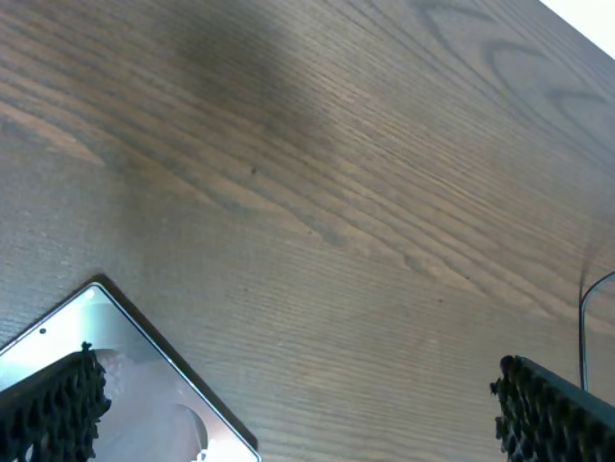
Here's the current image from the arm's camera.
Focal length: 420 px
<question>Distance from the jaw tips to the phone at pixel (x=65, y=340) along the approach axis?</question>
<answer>116 mm</answer>
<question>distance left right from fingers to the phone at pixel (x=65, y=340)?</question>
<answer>left: 141 mm</answer>
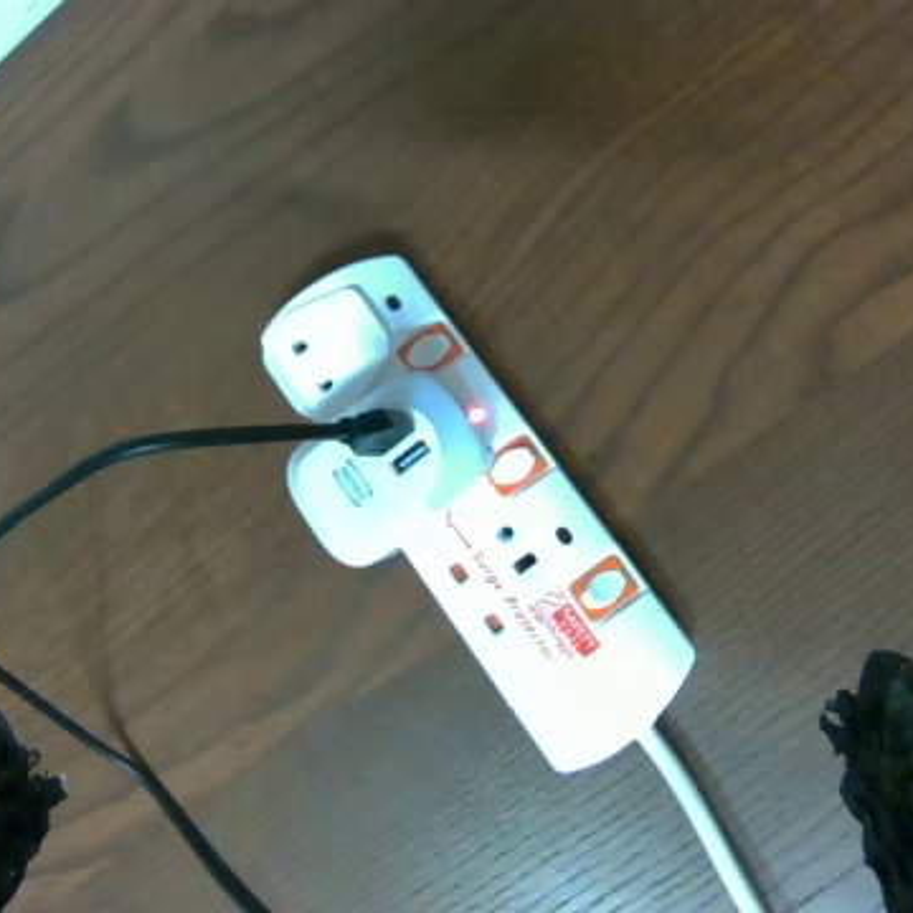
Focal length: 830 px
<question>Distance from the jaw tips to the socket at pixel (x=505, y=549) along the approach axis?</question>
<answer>185 mm</answer>
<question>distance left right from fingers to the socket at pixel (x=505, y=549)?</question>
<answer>right: 35 mm</answer>
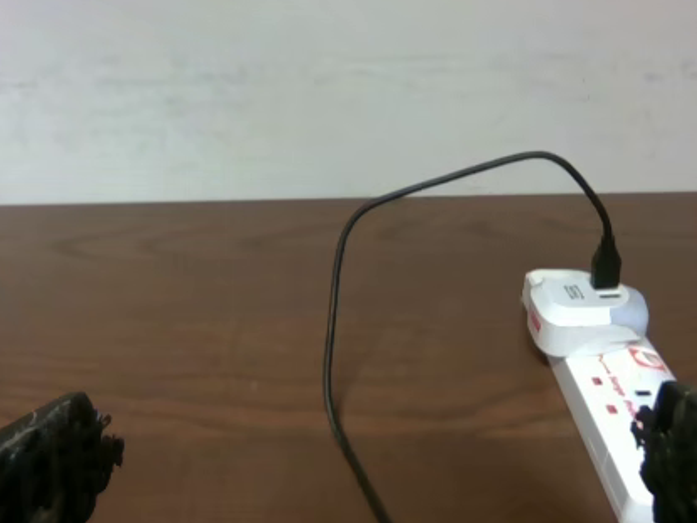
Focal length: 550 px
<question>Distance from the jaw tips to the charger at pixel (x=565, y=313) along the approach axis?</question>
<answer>213 mm</answer>
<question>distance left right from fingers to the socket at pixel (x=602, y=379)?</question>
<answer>right: 140 mm</answer>
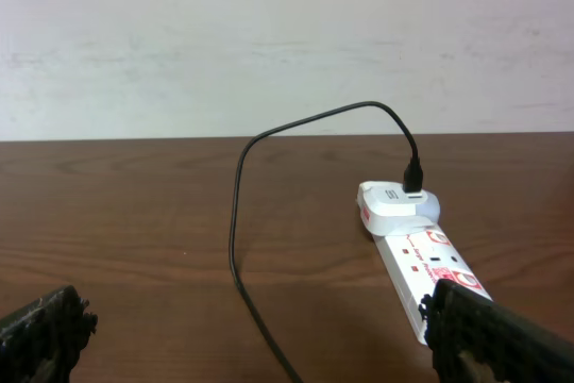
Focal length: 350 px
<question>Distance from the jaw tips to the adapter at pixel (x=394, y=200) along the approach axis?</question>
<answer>223 mm</answer>
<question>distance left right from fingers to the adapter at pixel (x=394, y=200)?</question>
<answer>right: 138 mm</answer>
